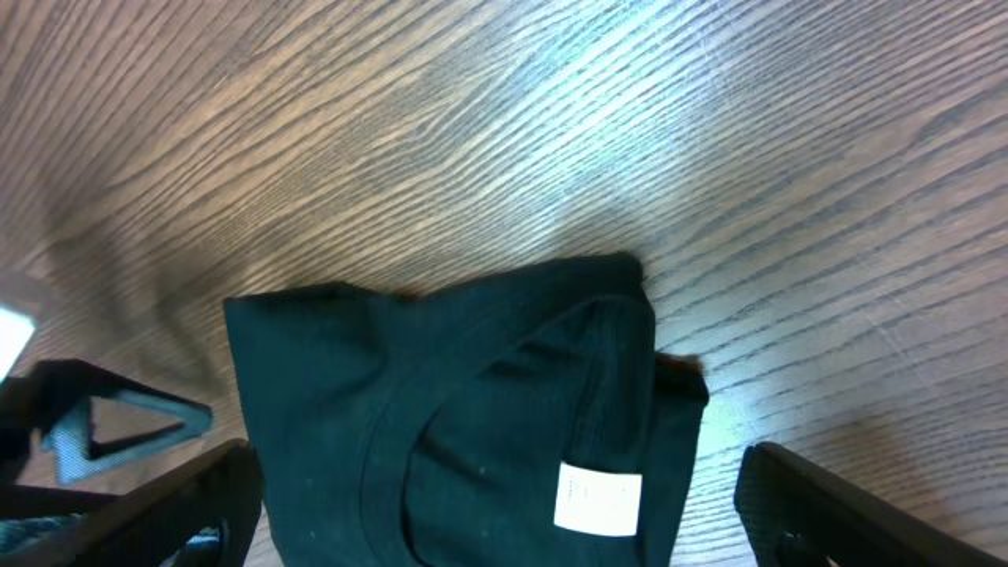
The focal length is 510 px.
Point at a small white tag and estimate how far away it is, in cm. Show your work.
Location: (596, 495)
Edges: (557, 496), (638, 507)
Size in the image = √((638 - 557)² + (507 - 496)²) = 82 px
True size ≈ 3.4 cm
Distance from the camera = focal length × true size / size in the image = 510 × 3.4 / 82 = 21.1 cm
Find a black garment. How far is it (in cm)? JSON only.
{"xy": [426, 400], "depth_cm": 24.7}
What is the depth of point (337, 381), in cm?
26.1
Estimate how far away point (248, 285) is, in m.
0.29
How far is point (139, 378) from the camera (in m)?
0.34
